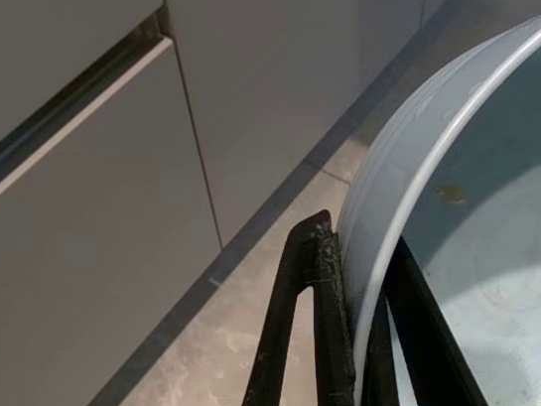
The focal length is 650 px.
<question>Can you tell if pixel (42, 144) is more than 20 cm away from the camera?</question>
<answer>Yes.</answer>
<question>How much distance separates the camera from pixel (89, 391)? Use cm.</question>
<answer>65.2 cm.</answer>
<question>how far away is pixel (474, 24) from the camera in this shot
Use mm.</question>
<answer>1129 mm.</answer>
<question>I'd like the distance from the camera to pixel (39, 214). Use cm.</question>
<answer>48.8 cm.</answer>
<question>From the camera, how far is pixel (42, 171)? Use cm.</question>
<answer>47.1 cm.</answer>
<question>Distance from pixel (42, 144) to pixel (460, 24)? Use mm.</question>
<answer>858 mm.</answer>
